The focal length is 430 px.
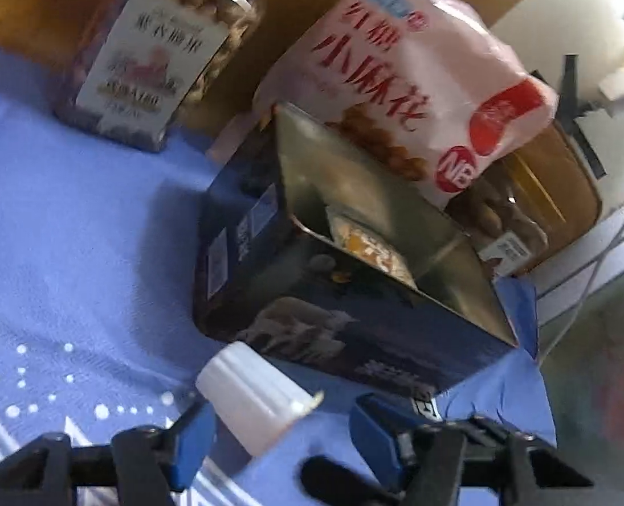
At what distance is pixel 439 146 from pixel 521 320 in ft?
1.162

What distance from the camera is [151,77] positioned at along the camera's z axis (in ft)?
0.758

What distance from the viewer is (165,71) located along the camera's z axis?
0.757ft

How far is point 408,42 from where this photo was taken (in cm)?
27.3

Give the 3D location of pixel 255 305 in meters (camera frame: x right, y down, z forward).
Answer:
(-0.026, 0.024, 0.196)

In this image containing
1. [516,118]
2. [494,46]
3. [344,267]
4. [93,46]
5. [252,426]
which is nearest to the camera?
[252,426]

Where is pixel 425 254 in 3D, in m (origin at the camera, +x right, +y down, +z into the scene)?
(0.098, 0.000, 0.357)

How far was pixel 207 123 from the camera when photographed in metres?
0.341

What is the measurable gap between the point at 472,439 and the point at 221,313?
0.135 meters

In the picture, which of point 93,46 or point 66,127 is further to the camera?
point 66,127

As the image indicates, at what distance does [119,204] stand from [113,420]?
0.421ft

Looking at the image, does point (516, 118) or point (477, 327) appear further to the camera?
point (516, 118)

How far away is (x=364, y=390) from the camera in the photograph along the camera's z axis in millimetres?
265

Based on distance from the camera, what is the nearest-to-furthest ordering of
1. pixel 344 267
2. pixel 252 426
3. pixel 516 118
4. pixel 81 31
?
pixel 252 426
pixel 344 267
pixel 81 31
pixel 516 118

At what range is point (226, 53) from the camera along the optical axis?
9.51 inches

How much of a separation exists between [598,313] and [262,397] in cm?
60.5

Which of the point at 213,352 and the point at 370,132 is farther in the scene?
the point at 370,132

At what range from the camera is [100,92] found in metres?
0.227

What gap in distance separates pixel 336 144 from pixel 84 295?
184mm

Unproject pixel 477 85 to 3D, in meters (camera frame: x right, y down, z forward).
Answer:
(0.135, -0.141, 0.310)

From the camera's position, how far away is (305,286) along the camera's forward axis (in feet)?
0.622

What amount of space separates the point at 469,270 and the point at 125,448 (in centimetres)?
30.5

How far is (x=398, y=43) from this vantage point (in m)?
0.273
